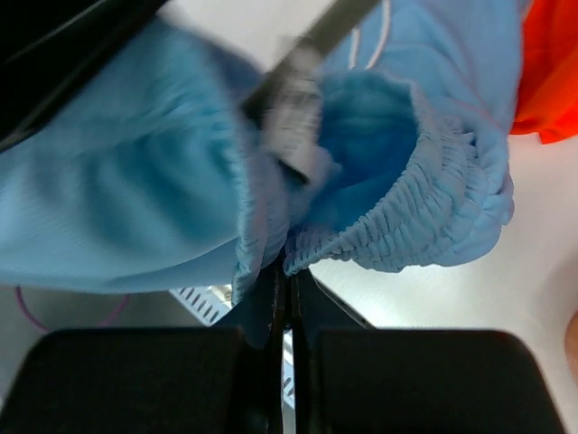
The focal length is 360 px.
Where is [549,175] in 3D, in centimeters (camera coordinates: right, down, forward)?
(25.8, -4.5, 35.1)

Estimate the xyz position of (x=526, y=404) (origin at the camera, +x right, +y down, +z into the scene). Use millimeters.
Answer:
(20, 16, 30)

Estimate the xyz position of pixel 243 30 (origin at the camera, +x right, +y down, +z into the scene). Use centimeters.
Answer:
(-6.2, -24.1, 44.5)

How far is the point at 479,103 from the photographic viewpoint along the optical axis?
359 mm

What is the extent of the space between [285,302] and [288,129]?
0.180 feet

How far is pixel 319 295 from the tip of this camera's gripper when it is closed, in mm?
48

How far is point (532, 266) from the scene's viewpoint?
1.160 feet

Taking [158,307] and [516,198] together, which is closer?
[516,198]

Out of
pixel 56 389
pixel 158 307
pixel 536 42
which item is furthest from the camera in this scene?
pixel 158 307

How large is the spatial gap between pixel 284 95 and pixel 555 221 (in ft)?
1.17

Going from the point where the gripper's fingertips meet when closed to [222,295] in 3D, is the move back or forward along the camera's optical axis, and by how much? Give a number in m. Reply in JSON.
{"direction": "forward", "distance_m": 0.296}

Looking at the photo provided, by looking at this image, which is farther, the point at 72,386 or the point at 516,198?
the point at 516,198

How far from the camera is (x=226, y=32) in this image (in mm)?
451

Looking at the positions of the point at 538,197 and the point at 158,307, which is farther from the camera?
the point at 158,307

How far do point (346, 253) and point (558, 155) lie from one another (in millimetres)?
339

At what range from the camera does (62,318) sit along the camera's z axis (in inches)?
20.41

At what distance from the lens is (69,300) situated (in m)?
0.52

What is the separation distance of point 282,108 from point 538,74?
34.9cm

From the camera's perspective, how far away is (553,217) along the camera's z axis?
34.9cm

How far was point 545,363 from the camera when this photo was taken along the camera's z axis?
349 millimetres

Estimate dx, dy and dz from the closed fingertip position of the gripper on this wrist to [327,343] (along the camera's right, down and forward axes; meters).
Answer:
(0.005, -0.007, -0.112)

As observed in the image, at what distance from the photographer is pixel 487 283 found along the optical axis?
0.36 m

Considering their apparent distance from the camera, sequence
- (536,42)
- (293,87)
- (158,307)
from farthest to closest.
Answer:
(158,307) > (536,42) > (293,87)

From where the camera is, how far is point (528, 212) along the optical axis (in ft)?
1.17

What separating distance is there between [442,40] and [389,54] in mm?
54

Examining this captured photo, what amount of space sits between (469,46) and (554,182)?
0.17m

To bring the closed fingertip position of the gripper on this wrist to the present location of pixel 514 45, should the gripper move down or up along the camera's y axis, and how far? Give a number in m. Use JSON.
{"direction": "up", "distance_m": 0.194}
